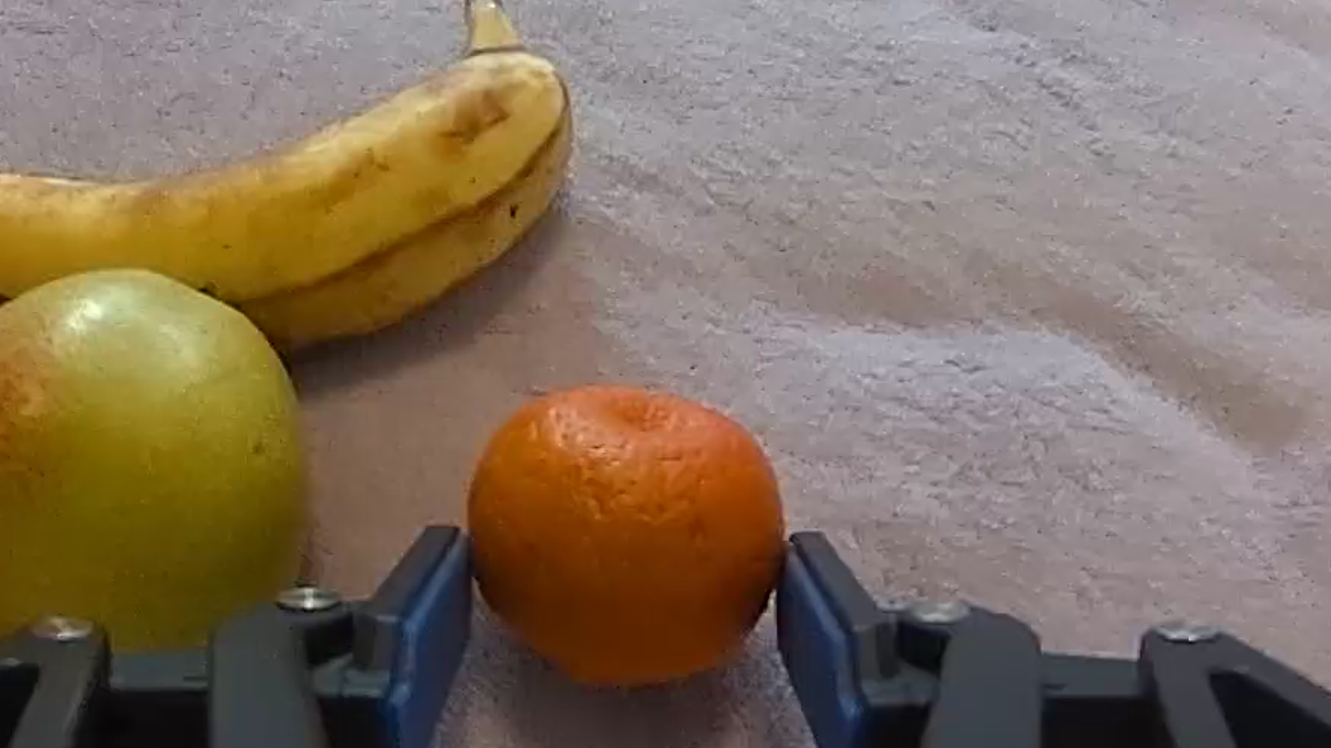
In this image, is the small orange seen at (x=623, y=515) narrower than 0.02 m?
=> no
What's the distance to the small orange seen at (x=623, y=515) from the camera position? A rough figure will do.
=> 0.14 m from the camera.
Which is farther from the spot the photo was taken from, the banana or the big yellow-green fruit?
=> I'd go with the banana.
